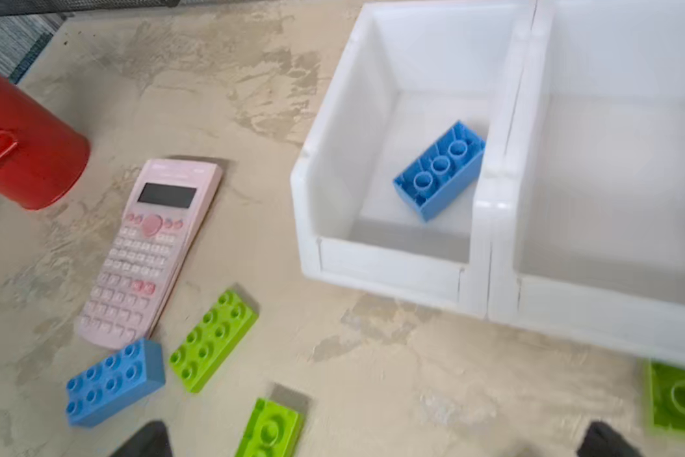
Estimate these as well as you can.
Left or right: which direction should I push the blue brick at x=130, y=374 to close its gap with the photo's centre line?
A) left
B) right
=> B
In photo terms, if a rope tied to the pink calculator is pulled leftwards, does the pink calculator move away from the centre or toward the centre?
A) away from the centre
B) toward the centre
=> A
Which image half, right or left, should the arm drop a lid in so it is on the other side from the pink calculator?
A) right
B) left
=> A
